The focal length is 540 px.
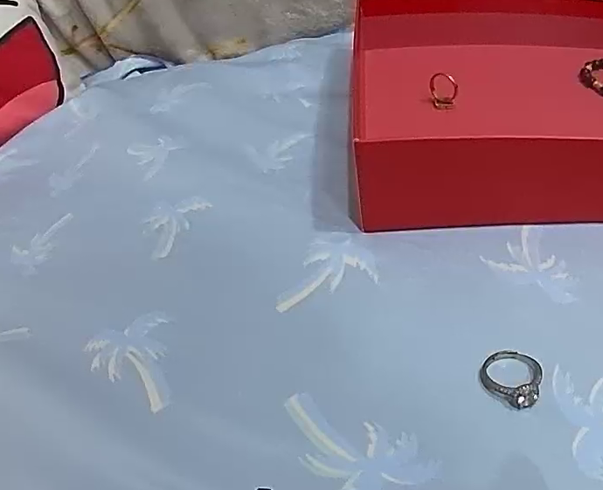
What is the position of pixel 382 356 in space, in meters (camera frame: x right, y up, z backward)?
(0.027, -0.038, -0.179)

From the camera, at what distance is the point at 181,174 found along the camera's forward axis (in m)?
0.315

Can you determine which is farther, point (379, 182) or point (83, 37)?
point (83, 37)

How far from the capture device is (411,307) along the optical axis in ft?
0.651

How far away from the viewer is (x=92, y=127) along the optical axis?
0.391m

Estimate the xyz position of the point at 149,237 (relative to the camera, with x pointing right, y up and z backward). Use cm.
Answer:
(-7.9, 0.6, -26.9)

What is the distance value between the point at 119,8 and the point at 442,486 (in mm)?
545

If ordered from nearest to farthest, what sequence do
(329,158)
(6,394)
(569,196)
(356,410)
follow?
(356,410) < (6,394) < (569,196) < (329,158)

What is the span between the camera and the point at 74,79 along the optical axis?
19.61 inches

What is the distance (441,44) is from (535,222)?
9.28 inches

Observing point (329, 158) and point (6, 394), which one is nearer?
point (6, 394)

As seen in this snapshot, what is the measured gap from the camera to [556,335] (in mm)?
174

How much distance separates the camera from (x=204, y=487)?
0.147m

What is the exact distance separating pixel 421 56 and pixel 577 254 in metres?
0.240

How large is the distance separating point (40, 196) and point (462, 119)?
280 millimetres

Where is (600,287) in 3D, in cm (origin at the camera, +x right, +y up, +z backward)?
(11.9, -1.4, -19.2)

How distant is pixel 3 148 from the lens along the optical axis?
40.9 centimetres

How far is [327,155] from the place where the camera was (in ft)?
1.025

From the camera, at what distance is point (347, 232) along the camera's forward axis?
0.245 meters

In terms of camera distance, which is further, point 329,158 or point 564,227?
point 329,158

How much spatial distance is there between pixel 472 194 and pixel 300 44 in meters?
0.319

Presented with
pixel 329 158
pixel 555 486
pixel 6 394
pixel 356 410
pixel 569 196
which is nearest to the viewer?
pixel 555 486
